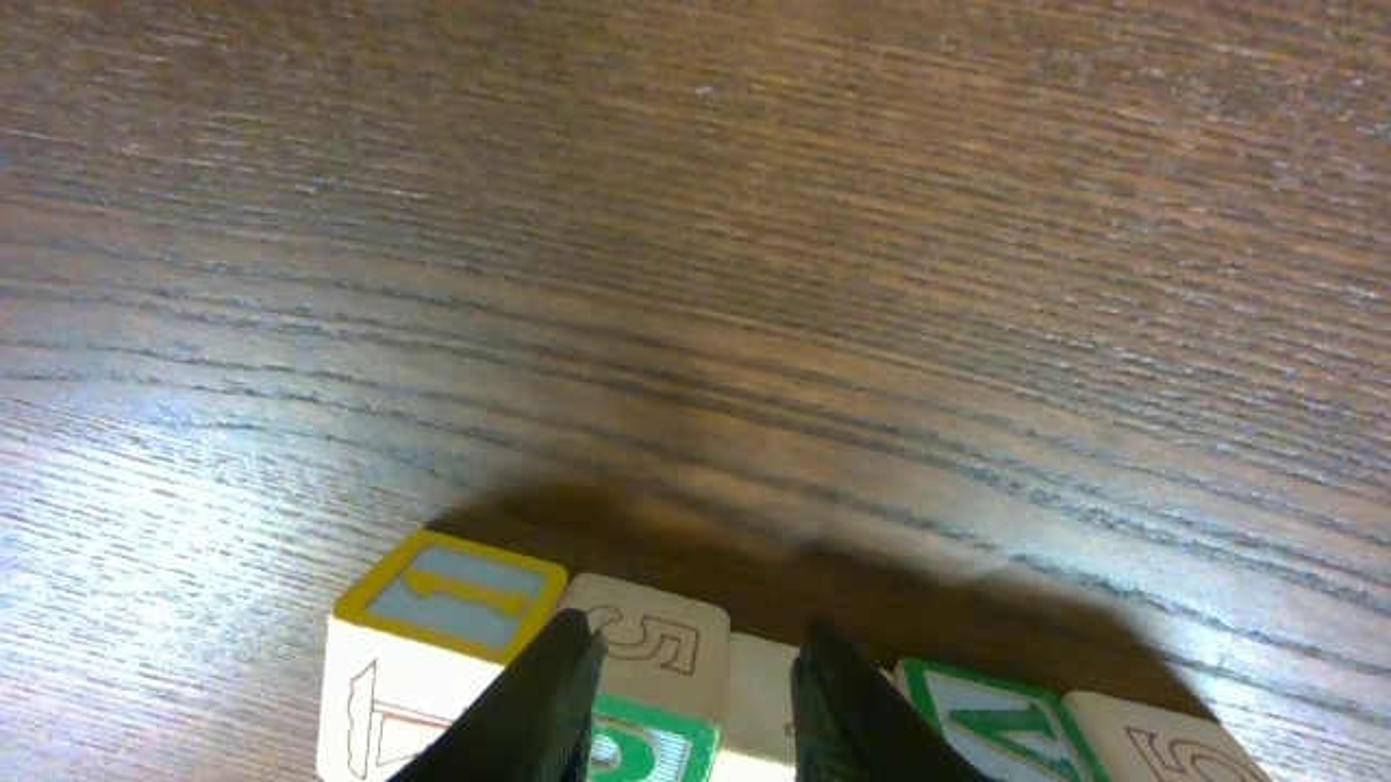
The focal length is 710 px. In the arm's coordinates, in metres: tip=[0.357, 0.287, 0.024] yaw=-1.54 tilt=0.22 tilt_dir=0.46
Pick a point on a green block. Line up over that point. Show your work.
Green block: pixel (1003, 720)
Where the gripper would land: (706, 544)
Offset right in the image ≈ 0.050 m
Offset up in the image ≈ -0.025 m
Image right, in the arm's axes = (cos(yaw), sin(yaw)) = (cos(-1.54), sin(-1.54)) = (0.031, -1.000)
Image up, in the arm's axes = (-sin(yaw), cos(yaw)) = (1.000, 0.031)
Move = offset right × image right + offset up × image up = 0.050 × (0.031, -1.000) + (-0.025) × (1.000, 0.031) = (-0.023, -0.051) m
Goal = tip + move = (0.357, 0.287) + (-0.023, -0.051) = (0.334, 0.236) m
Length of the move = √((-0.023)² + (-0.051)²) = 0.056 m
Lined up before the move (within 0.02 m)? 0.056 ≥ 0.02, so no
